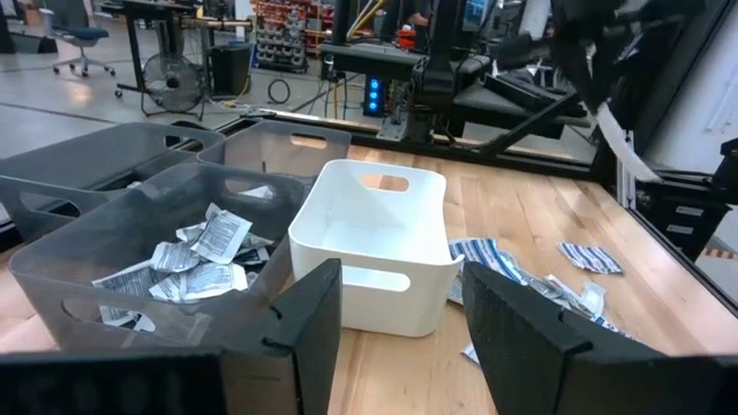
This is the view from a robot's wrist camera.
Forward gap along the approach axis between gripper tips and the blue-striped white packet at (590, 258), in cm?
The blue-striped white packet at (590, 258): 31.9 centimeters.
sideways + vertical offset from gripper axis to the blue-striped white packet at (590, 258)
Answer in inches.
Shift 10.3 inches right and 6.2 inches down.
